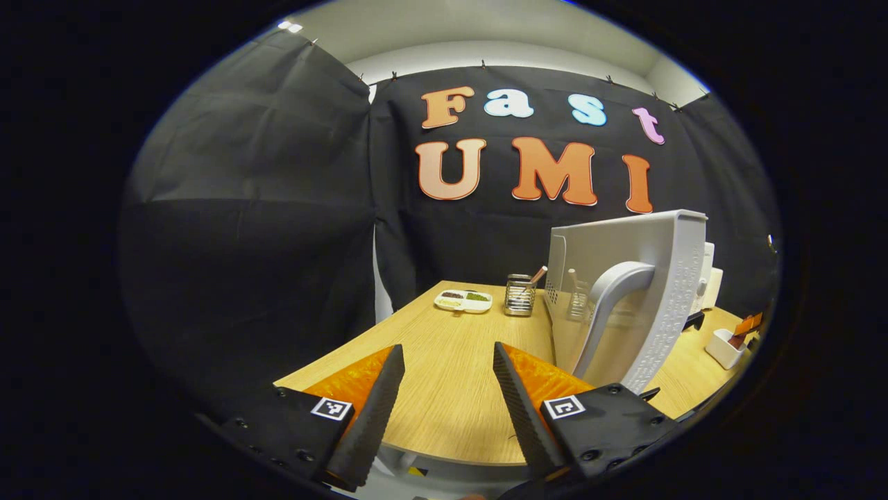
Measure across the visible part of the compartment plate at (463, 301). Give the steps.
Real size ≈ 17.1 cm
Edge pixels: (435, 297), (492, 304)
Apparent size = √((492 - 435)² + (304 - 297)²) = 57 px
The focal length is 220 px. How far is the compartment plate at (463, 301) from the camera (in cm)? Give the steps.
Distance = focal length · real size / apparent size = 220 · 17.1 / 57 = 66.0 cm
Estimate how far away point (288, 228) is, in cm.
57.6
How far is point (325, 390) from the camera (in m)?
0.08
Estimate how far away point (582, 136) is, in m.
0.70
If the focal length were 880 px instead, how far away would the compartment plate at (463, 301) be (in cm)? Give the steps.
Distance = focal length · real size / apparent size = 880 · 17.1 / 57 = 264.0 cm
